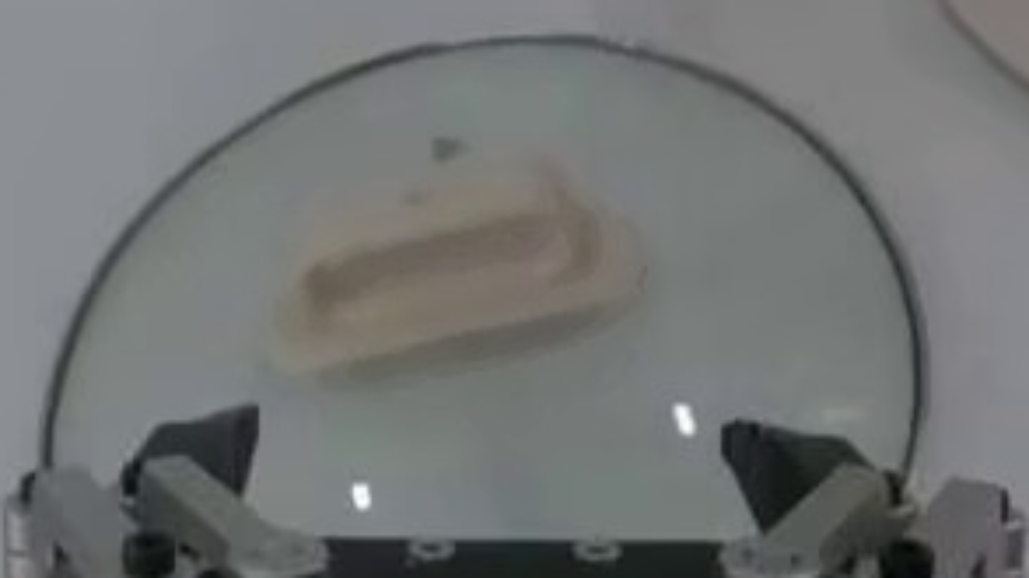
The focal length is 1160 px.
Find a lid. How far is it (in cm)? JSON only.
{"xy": [523, 260], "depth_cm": 34.6}
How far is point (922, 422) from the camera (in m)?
0.321
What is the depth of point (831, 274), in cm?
35.2
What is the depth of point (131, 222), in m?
0.432
